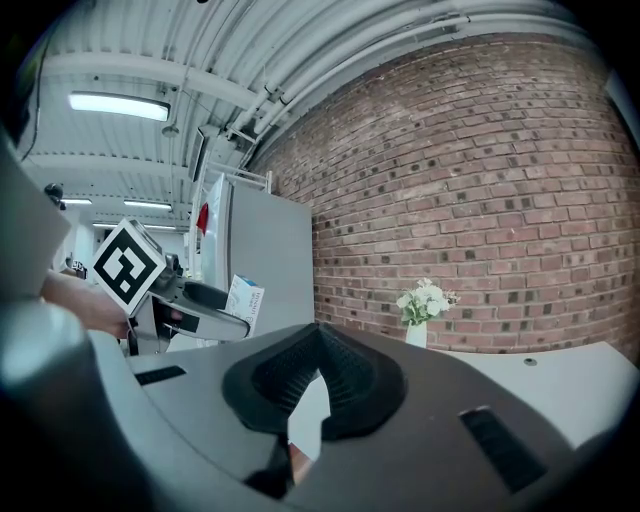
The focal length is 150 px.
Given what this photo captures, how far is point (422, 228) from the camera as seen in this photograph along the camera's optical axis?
1.871 ft

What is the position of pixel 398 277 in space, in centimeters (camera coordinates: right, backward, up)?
(34.5, -63.7, -10.9)

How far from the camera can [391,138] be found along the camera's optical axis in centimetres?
63.8

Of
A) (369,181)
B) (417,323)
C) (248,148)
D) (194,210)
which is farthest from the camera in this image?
(248,148)

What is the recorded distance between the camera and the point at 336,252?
873 millimetres

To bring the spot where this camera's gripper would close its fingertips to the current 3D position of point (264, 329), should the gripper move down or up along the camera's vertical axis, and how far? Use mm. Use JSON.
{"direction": "down", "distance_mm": 297}

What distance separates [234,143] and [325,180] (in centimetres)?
144.2

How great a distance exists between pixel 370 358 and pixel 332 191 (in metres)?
0.95

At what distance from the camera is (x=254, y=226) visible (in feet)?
2.06

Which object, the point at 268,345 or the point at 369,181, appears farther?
the point at 369,181

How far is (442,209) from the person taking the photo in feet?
1.68

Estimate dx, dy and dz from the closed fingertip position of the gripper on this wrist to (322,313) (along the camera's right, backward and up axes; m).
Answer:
(0.010, -0.831, -0.336)

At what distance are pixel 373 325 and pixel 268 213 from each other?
76.1cm

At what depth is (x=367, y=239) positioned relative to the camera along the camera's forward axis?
2.442 ft

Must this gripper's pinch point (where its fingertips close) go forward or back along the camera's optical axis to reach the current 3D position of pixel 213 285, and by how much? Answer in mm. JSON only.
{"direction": "forward", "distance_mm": 410}

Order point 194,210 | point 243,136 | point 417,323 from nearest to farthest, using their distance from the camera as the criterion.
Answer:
point 417,323
point 194,210
point 243,136

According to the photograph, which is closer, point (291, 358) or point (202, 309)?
point (291, 358)

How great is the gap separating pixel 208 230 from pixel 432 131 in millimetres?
1142

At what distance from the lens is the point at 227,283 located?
52.2 centimetres

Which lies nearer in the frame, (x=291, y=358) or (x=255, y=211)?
(x=291, y=358)

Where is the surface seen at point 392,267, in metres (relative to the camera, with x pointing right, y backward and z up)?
(0.324, -0.658, -0.065)

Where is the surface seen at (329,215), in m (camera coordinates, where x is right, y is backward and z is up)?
(0.046, -0.914, 0.233)

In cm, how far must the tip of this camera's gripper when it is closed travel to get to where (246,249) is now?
58.3

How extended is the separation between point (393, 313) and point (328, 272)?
43.0 centimetres

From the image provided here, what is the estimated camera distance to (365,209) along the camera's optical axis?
752mm

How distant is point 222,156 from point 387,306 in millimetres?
2445

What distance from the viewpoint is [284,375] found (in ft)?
0.23
